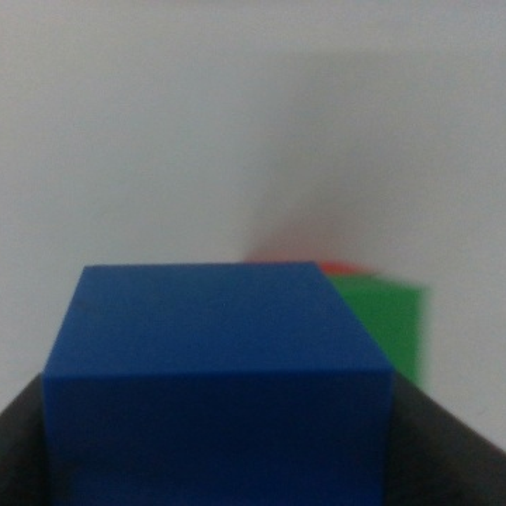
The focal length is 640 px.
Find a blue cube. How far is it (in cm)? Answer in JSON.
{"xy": [218, 373], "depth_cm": 10.0}
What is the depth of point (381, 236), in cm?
31.1
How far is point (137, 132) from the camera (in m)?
0.295
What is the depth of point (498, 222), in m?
0.318
